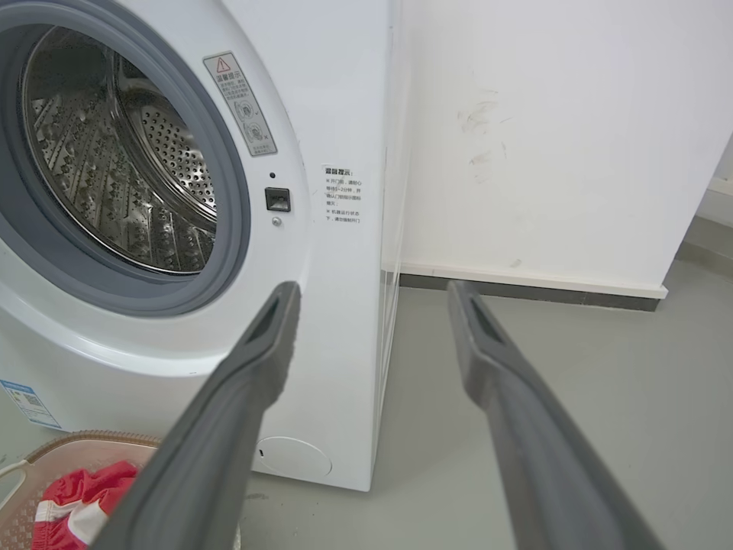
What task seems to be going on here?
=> The gripper seems to be doing laundry, probably moving clothes between a basket and a washing machine.
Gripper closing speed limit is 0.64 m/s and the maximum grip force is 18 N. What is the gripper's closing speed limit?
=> The gripper's closing speed limit is 0.64 m/s.
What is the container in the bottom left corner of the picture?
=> It is a laundry basket with fabric inside.
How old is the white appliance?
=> I can't tell its age from the photo.
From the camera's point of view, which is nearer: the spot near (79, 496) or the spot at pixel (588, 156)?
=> The spot near (79, 496)
